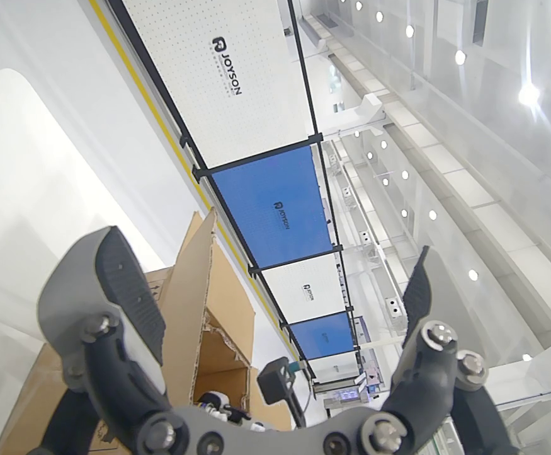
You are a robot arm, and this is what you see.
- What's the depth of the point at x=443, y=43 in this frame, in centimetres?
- about 834.6 cm
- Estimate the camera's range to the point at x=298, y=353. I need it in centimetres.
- about 508.4 cm
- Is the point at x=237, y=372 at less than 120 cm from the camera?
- yes
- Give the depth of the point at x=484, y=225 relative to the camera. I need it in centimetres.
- about 742.3 cm
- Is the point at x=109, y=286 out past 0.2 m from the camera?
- no
